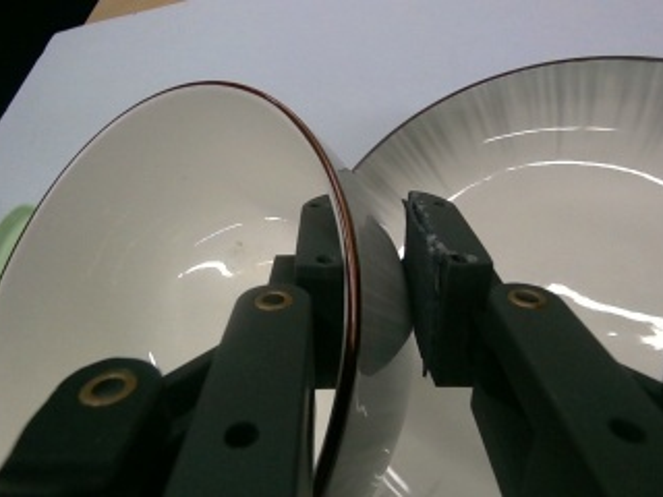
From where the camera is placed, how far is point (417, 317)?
0.311ft

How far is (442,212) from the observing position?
99 millimetres

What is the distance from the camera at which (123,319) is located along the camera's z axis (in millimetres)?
189

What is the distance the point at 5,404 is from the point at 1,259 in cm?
30.9

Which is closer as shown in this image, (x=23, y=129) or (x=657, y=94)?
(x=657, y=94)

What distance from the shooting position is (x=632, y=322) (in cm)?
14.2

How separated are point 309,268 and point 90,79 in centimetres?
50.9

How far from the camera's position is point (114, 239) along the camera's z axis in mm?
184

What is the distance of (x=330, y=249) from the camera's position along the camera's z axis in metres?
0.086

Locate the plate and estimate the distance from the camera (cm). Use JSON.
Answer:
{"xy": [626, 177], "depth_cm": 15.8}

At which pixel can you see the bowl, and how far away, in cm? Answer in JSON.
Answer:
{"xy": [139, 270], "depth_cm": 18.9}

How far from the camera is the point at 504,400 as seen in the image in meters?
0.070

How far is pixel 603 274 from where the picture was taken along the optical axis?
15.2 cm

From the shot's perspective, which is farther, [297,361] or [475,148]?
[475,148]

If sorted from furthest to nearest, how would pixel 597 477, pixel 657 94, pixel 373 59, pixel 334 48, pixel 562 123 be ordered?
pixel 334 48
pixel 373 59
pixel 562 123
pixel 657 94
pixel 597 477

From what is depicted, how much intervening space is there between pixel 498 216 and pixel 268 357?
0.470 ft

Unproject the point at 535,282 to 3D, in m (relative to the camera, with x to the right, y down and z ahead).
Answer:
(0.075, 0.013, 0.163)

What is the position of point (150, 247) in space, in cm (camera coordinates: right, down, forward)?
(-7.4, 0.0, 18.7)

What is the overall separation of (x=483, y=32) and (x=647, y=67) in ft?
0.334
